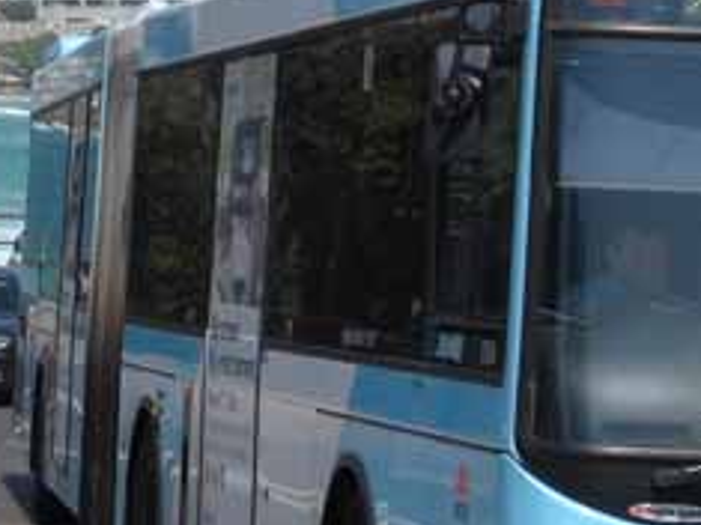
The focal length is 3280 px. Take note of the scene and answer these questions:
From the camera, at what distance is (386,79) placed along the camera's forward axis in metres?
11.6

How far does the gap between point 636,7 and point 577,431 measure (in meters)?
1.29

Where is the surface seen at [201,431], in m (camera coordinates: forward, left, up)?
(14.32, 0.65, -0.74)

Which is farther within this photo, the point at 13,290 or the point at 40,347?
the point at 13,290

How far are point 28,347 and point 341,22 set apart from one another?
31.1 feet

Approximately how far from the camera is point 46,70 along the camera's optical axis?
21.4 m

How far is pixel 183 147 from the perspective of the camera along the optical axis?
15386 mm

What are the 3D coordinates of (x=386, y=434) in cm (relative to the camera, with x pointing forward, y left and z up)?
(1124, -12, -59)

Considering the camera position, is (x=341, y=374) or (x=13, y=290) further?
(x=13, y=290)

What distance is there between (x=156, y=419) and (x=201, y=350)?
1147 mm

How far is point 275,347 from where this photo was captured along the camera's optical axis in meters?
12.9

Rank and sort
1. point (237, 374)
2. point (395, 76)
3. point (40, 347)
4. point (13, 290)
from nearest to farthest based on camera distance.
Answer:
point (395, 76) < point (237, 374) < point (40, 347) < point (13, 290)

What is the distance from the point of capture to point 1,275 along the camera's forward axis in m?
32.5

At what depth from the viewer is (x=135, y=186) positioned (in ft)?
54.6

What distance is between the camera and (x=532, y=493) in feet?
31.9

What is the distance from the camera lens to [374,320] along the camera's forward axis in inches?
454

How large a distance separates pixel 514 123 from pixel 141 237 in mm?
6615

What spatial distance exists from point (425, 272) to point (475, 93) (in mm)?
923

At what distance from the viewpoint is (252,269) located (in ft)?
44.2

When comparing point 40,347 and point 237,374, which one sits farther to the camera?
point 40,347

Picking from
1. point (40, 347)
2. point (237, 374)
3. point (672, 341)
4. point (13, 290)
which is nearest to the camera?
point (672, 341)

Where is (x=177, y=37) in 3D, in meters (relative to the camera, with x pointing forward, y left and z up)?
(15.74, 0.83, 1.08)

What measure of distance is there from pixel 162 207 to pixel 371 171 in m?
4.28
